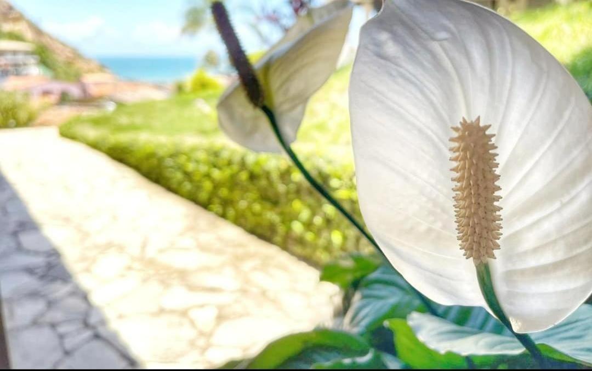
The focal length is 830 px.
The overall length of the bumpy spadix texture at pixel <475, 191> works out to 4.9 centimeters.
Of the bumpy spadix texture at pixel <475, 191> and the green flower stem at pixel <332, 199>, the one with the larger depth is the green flower stem.
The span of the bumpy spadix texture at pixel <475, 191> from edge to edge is 1.6 centimeters.
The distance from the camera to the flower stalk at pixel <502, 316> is 29.9 centimeters.
